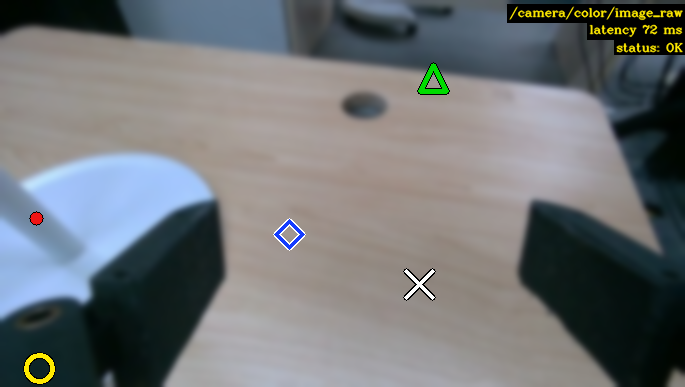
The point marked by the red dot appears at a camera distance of 21.7 cm.
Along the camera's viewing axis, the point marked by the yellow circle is 4.8 cm out.
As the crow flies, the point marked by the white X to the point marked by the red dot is 24.9 cm.
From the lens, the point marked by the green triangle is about 41.2 cm away.
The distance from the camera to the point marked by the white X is 24.1 cm.
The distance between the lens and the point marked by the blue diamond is 27.0 cm.
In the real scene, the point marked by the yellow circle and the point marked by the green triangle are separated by 42.4 cm, point to point.
